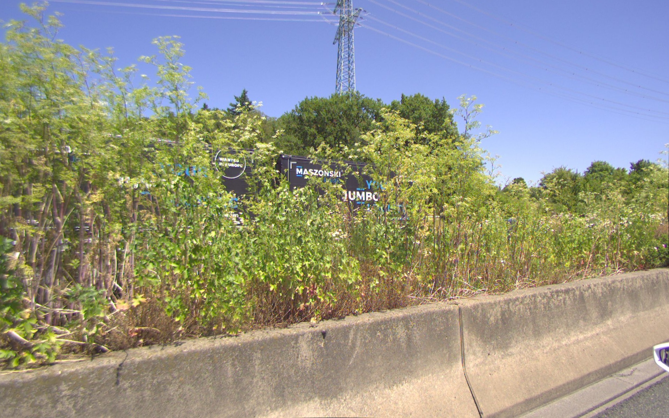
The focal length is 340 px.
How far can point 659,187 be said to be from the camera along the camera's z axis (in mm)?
6079

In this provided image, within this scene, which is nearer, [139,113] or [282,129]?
[139,113]

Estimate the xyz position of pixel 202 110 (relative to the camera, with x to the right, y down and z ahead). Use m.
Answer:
(-0.93, -0.67, 2.36)

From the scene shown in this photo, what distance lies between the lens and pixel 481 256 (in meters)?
3.63

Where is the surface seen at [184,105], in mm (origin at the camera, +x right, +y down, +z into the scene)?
(-963, -646, 2173)

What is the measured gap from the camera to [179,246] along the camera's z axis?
259 cm

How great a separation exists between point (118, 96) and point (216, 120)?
58 cm

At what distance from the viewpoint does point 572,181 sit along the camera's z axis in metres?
49.0

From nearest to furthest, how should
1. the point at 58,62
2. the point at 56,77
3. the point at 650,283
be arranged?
the point at 58,62 → the point at 56,77 → the point at 650,283

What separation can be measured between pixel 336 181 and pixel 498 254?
2.13m

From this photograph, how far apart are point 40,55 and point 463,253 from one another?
386 cm

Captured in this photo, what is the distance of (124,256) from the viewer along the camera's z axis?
2.96m

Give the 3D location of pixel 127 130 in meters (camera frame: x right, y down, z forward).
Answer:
(-1.49, -0.55, 2.43)

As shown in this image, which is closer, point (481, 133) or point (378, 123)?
point (378, 123)

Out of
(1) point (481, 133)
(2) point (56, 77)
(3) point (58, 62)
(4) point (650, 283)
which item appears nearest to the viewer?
(3) point (58, 62)

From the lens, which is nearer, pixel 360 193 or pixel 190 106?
pixel 190 106

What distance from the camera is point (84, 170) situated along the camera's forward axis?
1995 mm

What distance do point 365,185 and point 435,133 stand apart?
89cm

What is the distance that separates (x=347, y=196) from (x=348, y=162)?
33cm

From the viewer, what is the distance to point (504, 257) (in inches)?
143

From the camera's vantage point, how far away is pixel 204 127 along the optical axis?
2.40m

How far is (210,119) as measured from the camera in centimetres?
238

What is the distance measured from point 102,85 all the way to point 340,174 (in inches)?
78.6
